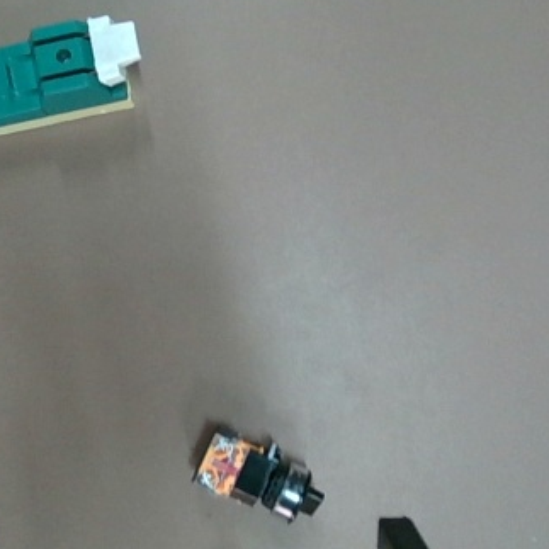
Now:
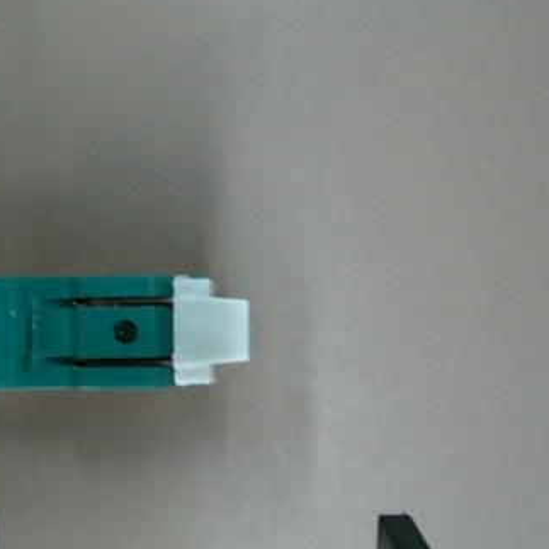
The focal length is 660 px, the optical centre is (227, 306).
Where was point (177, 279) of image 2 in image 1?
[90, 20]
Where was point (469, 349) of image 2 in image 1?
[302, 52]
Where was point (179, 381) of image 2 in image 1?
[101, 79]
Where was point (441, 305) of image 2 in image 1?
[277, 27]
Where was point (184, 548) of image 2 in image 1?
[139, 216]
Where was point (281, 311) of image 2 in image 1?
[172, 53]
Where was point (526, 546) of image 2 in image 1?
[365, 174]
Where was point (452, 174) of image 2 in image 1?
out of view
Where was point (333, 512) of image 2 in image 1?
[232, 175]
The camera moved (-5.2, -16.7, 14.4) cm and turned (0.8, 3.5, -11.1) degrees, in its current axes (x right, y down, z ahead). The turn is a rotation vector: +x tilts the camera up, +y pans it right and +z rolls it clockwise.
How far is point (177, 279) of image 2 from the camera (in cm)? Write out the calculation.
Same point in image 1: (90, 20)
Lens distortion: small
With the camera's turn undone = (90, 20) rotated by (-0.8, -3.5, 11.1) degrees = (106, 2)
Shift in y = 2 − 279 = -277 px
Pixels from centre = 2 − 306 = -304 px
Depth = (focal length × move down − pixels from centre × move ahead) ÷ shift = (660 × (-16.7) − (-304) × 14.4) ÷ (-277) = (-11022 − (-4377.6)) ÷ (-277) = -6644.4 ÷ (-277) = 24.0 cm
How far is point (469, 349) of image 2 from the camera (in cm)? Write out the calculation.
Same point in image 1: (302, 52)
Lens distortion: small
With the camera's turn undone = (302, 52) rotated by (-0.8, -3.5, 11.1) degrees = (307, 79)
Shift in y = 79 − 349 = -270 px
Pixels from centre = 79 − 306 = -227 px
Depth = (focal length × move down − pixels from centre × move ahead) ÷ shift = (660 × (-16.7) − (-227) × 14.4) ÷ (-270) = (-11022 − (-3268.8)) ÷ (-270) = -7753.2 ÷ (-270) = 28.7 cm
